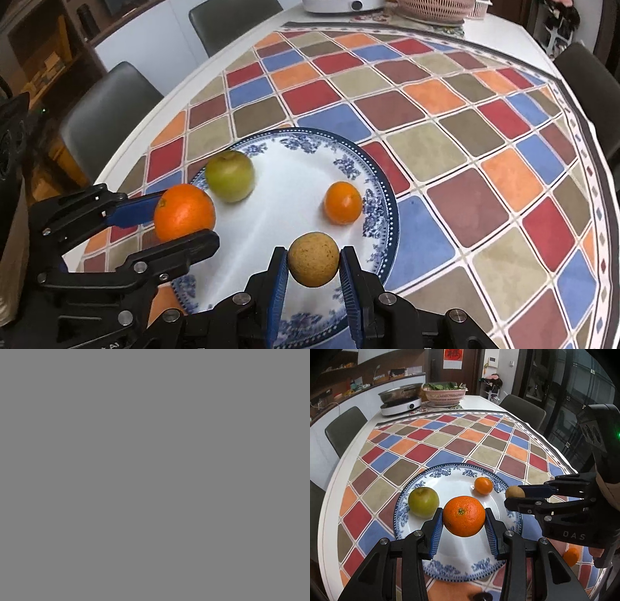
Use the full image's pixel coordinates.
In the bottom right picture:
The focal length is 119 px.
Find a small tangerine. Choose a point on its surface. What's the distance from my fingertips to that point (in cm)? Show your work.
Where the fingertips would meet: at (463, 512), depth ≈ 13.1 cm
Small tangerine: at (483, 485), depth ≈ 20.6 cm
Ahead = object depth − fingertip depth = 20.6 − 13.1 = 7.5 cm
Right of the fingertips ≈ 3.5 cm
Down from the fingertips ≈ -2.6 cm
Distance = √(ahead² + right² + down²) = √(7.5² + 3.5² + (-2.6)²) = 8.7 cm
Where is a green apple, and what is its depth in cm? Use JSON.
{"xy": [423, 501], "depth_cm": 16.0}
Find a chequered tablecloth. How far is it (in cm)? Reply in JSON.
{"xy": [461, 445], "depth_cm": 32.0}
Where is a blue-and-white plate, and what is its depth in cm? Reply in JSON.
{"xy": [445, 570], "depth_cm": 12.7}
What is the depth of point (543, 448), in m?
0.375
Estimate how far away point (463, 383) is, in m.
1.654
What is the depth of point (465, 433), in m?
0.369
